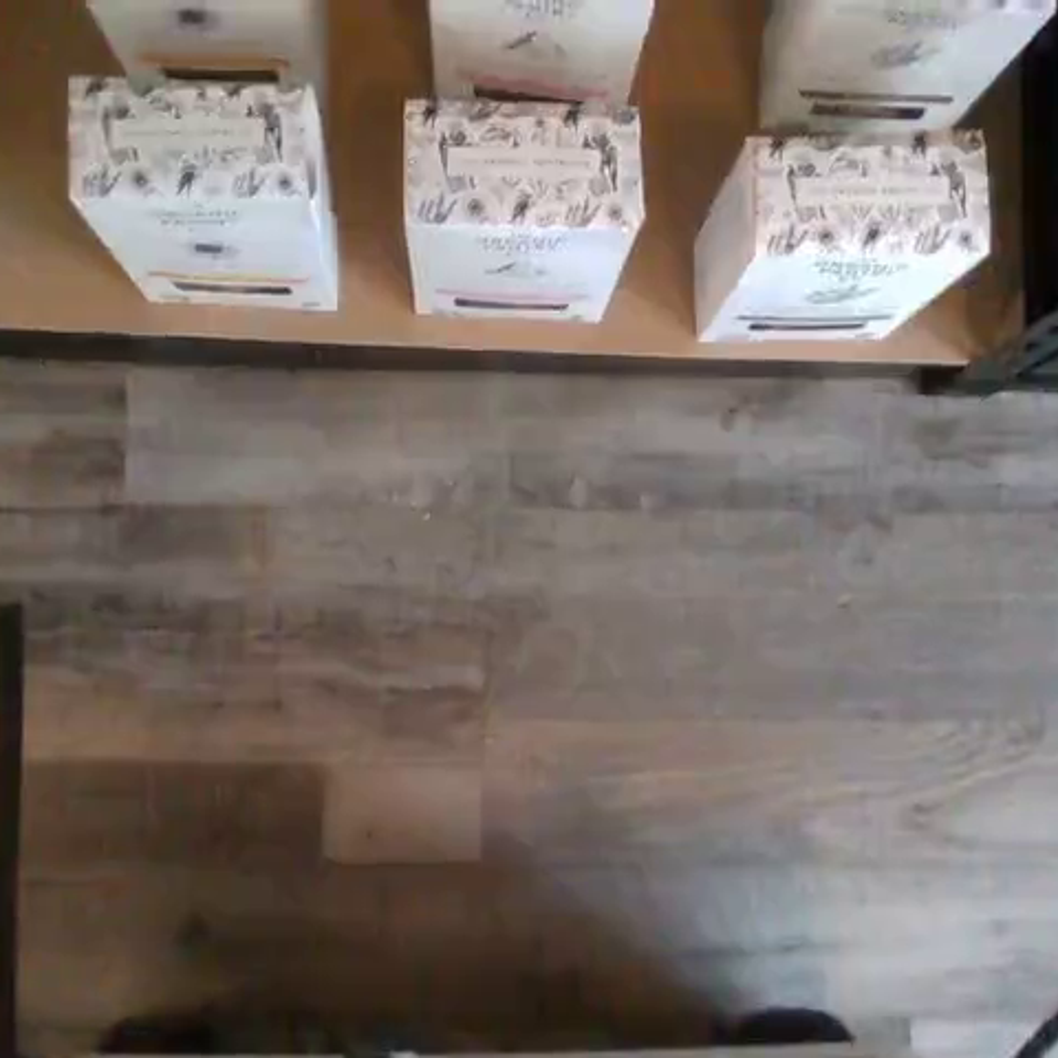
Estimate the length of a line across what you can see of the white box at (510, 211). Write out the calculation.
Real size ≈ 12.0 cm
Endpoints: (406, 211), (642, 211)
Size in pixels = 642 - 406 = 236 px
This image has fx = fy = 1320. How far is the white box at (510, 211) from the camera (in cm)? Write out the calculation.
Distance from the camera = focal length * real size / size in pixels = 1320 * 12.0 / 236 = 67.1 cm
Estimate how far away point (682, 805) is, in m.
0.894
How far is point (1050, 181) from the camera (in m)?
0.842
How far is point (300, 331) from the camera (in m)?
0.849
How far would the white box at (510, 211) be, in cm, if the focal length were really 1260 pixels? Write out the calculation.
Distance from the camera = focal length * real size / size in pixels = 1260 * 12.0 / 236 = 64.1 cm
